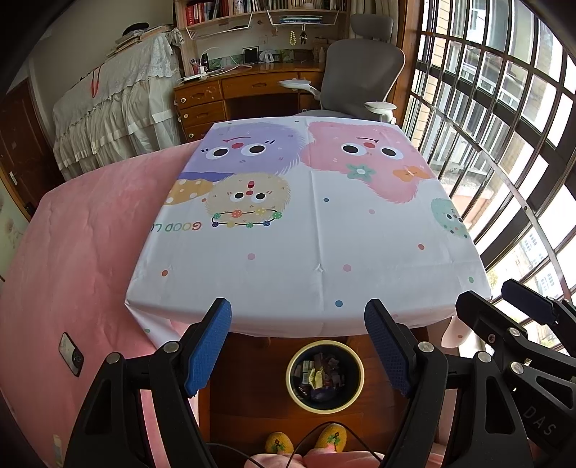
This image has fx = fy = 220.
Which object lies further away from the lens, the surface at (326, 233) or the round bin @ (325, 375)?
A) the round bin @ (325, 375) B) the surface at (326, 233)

A) the round bin @ (325, 375)

